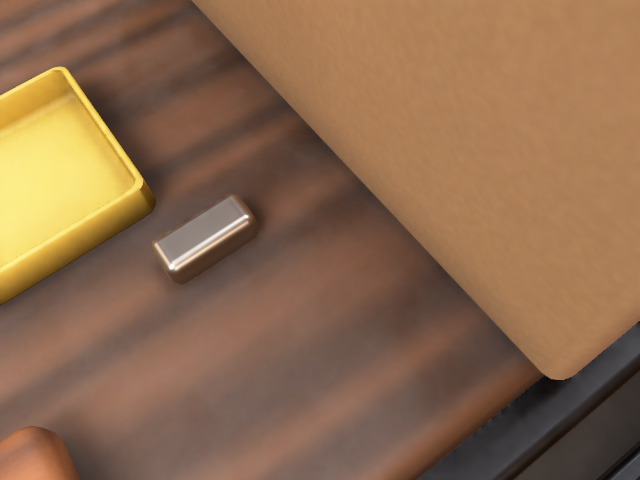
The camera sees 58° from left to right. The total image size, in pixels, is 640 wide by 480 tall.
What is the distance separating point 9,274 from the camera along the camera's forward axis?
304 millimetres

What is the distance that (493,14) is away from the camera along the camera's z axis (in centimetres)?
16.2

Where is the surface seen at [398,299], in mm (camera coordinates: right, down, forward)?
(41, 31, 302)

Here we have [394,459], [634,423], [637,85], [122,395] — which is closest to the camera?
[637,85]

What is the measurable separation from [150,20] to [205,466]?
1.023 feet

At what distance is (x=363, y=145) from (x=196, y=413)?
158 mm

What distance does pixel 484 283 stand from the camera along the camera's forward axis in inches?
10.55

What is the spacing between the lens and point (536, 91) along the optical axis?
0.165 metres

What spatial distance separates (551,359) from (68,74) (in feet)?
1.058

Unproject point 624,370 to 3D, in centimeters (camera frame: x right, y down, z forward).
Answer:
(17.1, 7.3, 32.5)

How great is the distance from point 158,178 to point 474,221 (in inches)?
7.83

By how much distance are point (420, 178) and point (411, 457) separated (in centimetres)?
12.9

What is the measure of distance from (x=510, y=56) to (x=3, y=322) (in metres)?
0.288

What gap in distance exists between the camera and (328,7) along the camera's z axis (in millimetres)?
243

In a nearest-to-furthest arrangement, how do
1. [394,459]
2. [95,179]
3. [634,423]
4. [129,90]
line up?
[394,459], [95,179], [129,90], [634,423]

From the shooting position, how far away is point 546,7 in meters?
0.144

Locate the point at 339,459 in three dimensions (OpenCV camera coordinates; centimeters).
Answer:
(0.9, 10.2, 26.7)

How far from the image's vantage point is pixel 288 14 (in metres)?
0.282

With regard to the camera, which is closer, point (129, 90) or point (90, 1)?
point (129, 90)

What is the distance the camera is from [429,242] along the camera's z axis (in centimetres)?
29.6

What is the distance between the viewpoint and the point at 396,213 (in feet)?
1.023

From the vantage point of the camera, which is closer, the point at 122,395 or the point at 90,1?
the point at 122,395

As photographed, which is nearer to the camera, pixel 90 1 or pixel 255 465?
pixel 255 465
